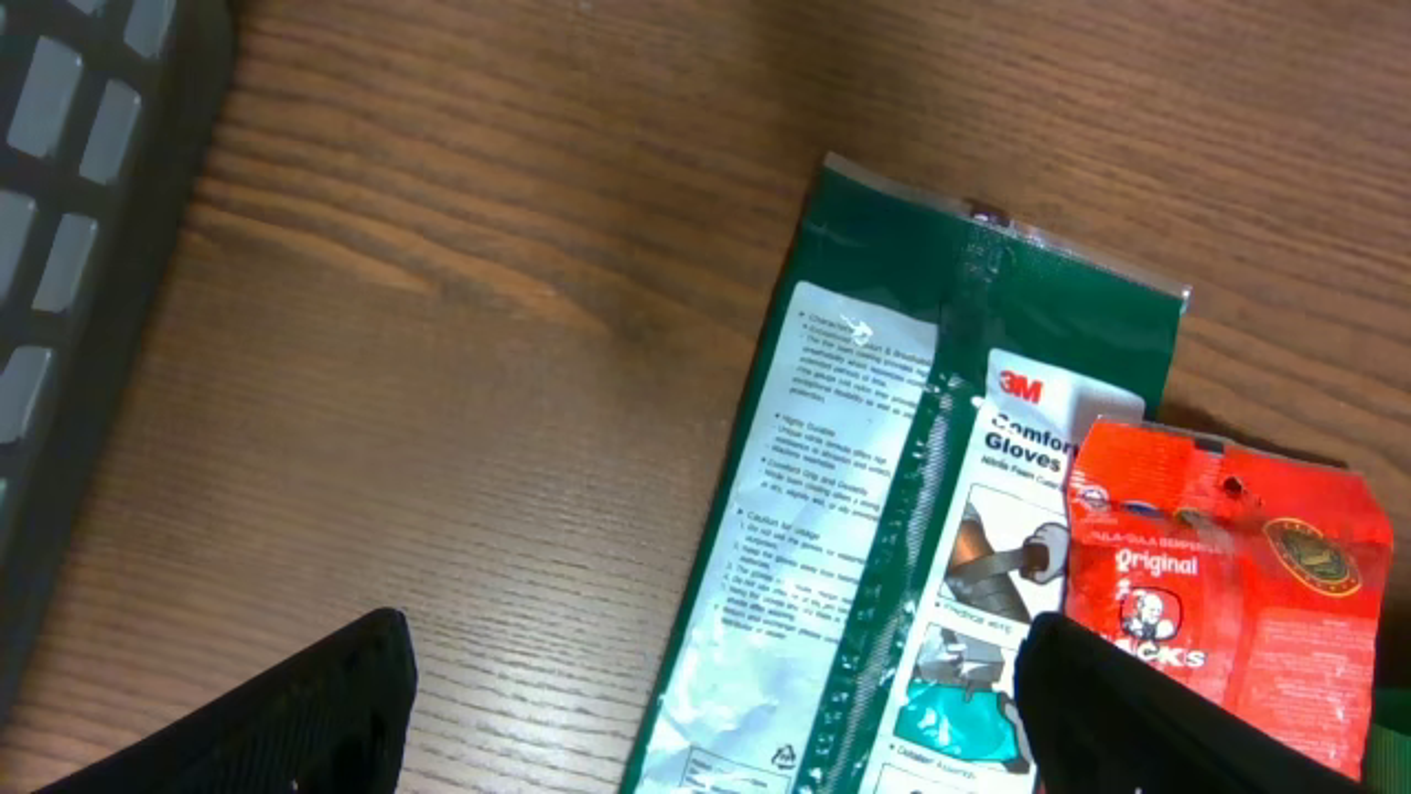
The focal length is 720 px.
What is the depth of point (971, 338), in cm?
24.5
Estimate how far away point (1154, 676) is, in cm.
7.1
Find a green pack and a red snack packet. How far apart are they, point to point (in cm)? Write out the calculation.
Green pack: pixel (957, 338), depth ≈ 24.5 cm
Red snack packet: pixel (1231, 537), depth ≈ 22.7 cm
Gap across the image ≈ 10.4 cm
Depth gap = 24.5 − 22.7 = 1.8 cm
Distance = √(gap across the image² + depth gap²) = √(10.4² + 1.8²) = 10.6 cm
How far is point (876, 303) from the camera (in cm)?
24.6
